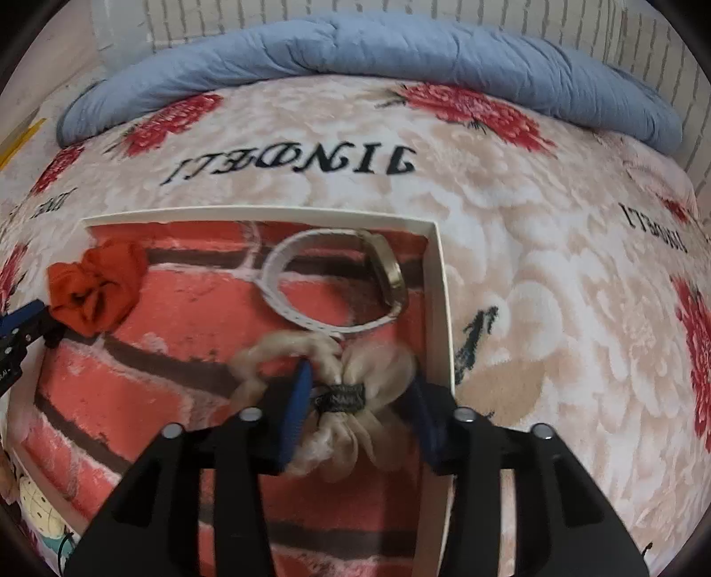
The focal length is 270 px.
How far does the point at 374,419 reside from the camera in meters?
0.103

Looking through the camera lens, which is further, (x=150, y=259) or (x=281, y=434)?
(x=150, y=259)

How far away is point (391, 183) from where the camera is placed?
0.223 metres

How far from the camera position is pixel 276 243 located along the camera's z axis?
0.177 m

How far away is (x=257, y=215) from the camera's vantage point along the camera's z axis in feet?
0.539

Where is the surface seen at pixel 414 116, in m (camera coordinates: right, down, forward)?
(0.077, -0.232, 0.303)

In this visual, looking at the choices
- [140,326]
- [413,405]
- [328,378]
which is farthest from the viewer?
[140,326]

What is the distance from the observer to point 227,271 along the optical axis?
6.64 inches

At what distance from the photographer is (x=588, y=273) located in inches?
6.68

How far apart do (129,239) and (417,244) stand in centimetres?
24.2

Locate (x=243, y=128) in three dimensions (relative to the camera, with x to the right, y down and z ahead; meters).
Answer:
(-0.149, -0.215, 0.292)

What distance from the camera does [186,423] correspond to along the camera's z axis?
11.6 cm

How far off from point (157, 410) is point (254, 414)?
0.103m

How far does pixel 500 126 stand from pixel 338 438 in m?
0.429

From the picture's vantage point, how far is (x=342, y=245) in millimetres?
164

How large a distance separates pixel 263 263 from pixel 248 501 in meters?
0.150

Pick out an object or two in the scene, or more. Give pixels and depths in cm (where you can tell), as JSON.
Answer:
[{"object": "white-strapped watch", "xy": [337, 283], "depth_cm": 16.5}, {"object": "orange scrunchie", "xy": [95, 289]}, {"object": "shallow white-rimmed tray", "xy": [438, 311], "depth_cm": 13.3}, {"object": "cream scrunchie", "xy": [351, 400], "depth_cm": 10.5}]

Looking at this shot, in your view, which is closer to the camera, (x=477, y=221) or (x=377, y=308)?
(x=377, y=308)
